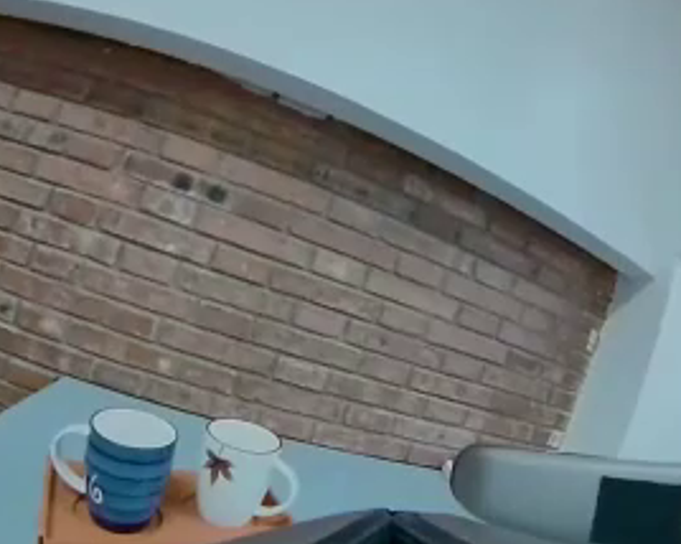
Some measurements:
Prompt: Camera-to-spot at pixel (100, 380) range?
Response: 697 millimeters.

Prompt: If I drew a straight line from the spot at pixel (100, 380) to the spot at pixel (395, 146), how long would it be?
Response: 782 millimeters.

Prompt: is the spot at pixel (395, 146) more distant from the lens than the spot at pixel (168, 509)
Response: Yes.

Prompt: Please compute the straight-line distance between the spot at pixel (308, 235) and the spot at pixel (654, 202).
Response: 885 millimeters.

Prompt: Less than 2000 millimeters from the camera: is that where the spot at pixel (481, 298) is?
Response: Yes.

